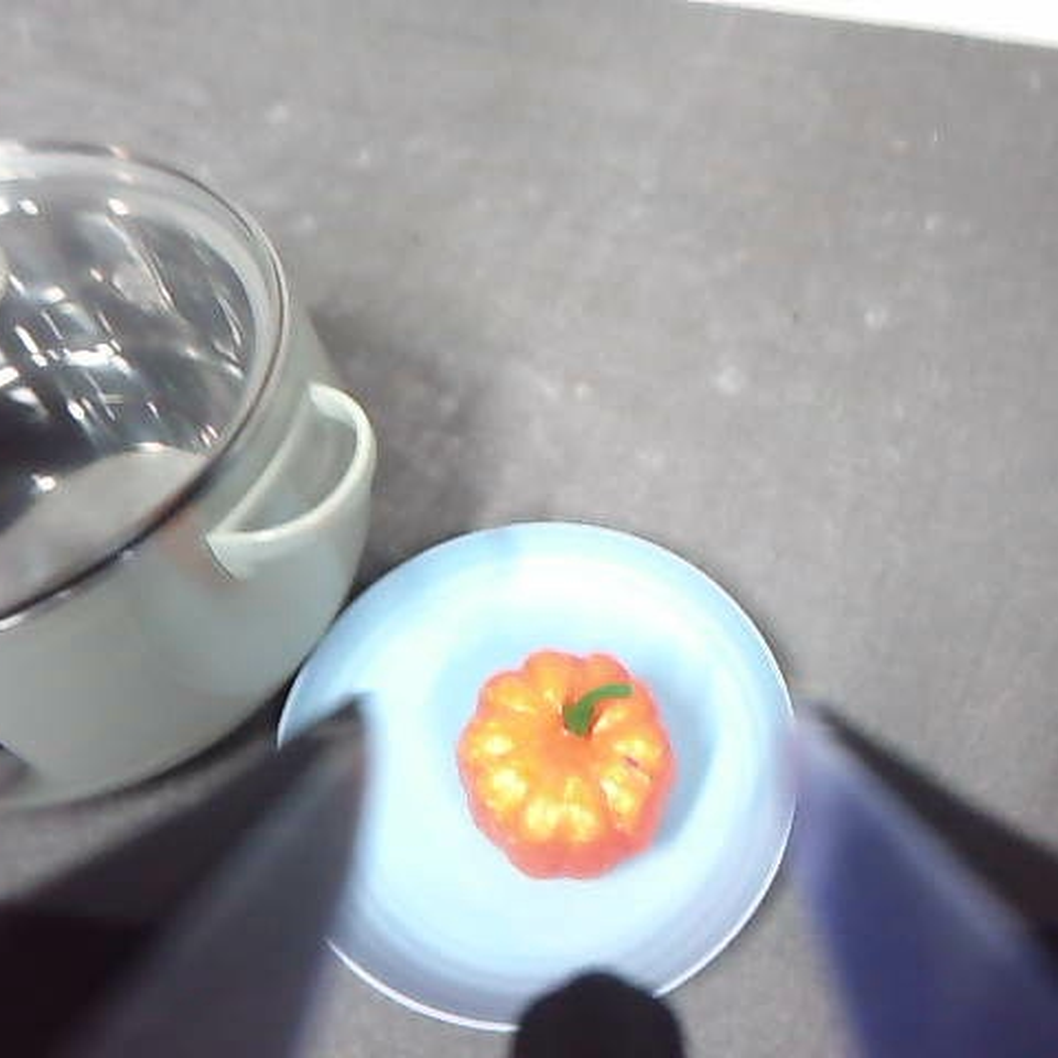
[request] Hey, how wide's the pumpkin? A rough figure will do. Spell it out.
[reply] Three inches.
